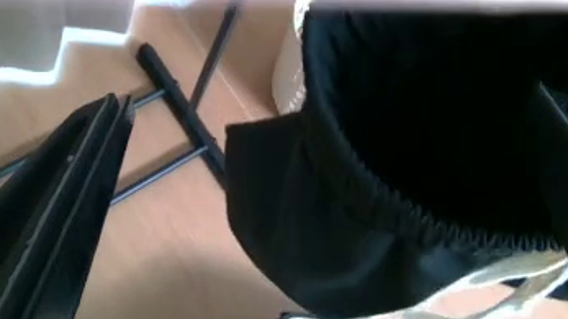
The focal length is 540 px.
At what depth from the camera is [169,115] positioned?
124.6 centimetres

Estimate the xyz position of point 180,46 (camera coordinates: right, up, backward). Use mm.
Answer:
(-254, 281, -1307)

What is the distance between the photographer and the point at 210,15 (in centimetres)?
135.9

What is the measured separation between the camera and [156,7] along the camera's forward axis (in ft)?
4.30

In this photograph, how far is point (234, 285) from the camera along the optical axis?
1.17 meters

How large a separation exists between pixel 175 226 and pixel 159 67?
37.3 cm

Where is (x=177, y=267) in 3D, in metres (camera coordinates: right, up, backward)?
(-0.226, -0.230, -1.149)

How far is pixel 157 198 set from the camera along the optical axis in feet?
3.89

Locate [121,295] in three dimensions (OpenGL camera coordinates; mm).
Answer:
(-330, -276, -1099)

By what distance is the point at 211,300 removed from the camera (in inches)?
45.23

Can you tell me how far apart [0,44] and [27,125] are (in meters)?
0.18

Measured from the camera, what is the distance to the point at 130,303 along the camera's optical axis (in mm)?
1099

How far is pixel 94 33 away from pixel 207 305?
663mm

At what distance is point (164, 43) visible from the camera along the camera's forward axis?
1.29m

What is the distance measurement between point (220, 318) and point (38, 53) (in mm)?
680

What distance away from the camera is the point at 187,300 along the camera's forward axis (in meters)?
1.13
